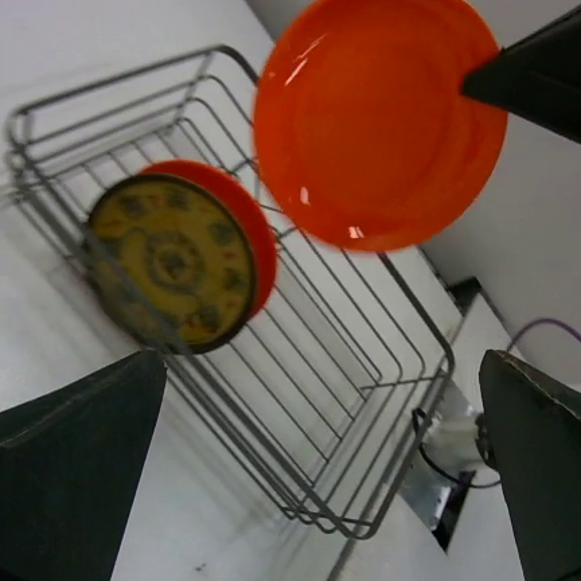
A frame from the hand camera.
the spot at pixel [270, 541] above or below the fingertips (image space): below
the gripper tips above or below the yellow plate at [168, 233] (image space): below
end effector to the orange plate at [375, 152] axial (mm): 179
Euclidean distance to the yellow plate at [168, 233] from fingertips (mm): 297
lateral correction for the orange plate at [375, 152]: right
